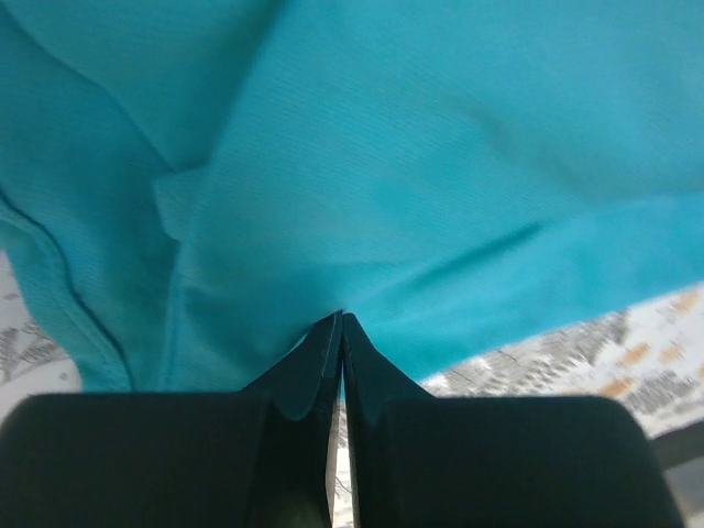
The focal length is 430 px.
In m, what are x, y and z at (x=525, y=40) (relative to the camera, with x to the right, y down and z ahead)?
(0.046, -0.058, 0.108)

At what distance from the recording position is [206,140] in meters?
0.10

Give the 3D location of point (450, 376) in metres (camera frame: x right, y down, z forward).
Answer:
(0.052, 0.052, 0.207)

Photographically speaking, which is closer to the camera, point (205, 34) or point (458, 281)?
point (205, 34)

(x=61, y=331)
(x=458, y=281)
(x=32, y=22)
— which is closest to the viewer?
(x=32, y=22)

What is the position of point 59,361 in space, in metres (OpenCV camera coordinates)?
(-0.088, 0.029, 0.132)

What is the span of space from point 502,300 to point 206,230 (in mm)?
118

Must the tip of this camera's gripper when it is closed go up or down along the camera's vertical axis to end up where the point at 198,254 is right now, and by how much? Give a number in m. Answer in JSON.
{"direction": "up", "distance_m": 0.022}

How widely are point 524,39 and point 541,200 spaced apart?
5.0cm

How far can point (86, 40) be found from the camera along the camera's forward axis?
0.275ft

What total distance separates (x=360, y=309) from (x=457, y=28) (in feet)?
0.29

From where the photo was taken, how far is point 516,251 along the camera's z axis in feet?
0.52

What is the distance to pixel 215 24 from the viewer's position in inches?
3.48

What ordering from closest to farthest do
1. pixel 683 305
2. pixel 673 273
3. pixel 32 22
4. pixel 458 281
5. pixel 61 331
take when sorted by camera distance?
1. pixel 32 22
2. pixel 61 331
3. pixel 458 281
4. pixel 673 273
5. pixel 683 305

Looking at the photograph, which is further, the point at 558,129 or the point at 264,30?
the point at 558,129

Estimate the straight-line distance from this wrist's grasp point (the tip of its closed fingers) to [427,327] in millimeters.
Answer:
40

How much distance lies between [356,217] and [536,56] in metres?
0.06

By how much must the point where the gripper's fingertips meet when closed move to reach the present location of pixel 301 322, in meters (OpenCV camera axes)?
(-0.012, 0.000, -0.007)

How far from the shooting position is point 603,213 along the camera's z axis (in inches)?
6.26

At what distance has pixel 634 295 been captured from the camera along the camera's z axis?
19.6 cm

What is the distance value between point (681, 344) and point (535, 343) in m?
0.13

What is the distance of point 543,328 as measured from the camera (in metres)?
0.19

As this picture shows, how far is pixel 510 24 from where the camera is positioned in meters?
0.11

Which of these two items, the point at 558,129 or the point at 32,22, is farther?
the point at 558,129

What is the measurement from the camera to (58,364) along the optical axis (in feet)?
0.43

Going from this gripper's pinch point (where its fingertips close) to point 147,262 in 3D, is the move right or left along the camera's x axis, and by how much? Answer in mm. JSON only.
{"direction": "left", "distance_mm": 53}
